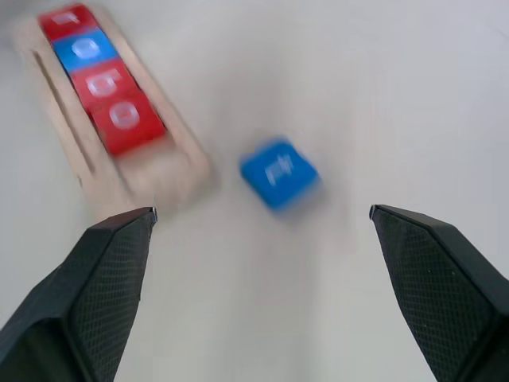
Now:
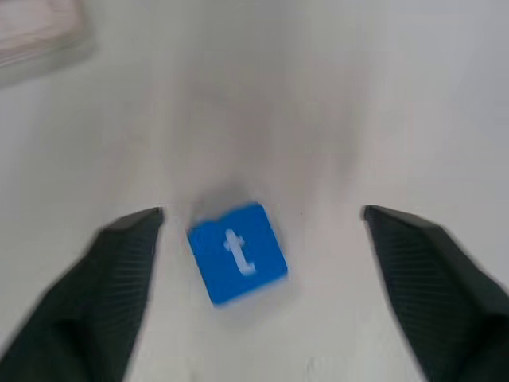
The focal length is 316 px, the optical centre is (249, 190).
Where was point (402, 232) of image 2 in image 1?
on the gripper
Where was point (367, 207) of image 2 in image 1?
on the gripper
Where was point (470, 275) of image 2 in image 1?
on the gripper
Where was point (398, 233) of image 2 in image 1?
on the gripper
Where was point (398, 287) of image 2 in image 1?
on the gripper
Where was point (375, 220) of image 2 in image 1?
on the gripper
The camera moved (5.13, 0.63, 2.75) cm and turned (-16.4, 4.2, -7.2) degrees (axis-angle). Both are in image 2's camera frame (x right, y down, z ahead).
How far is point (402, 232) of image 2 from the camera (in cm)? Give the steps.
In image 1: it moves with the camera, so can't triangulate
Depth by eye ~ 8.1 cm
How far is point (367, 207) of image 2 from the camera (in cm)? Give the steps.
In image 1: it moves with the camera, so can't triangulate
Depth by eye ~ 10.4 cm
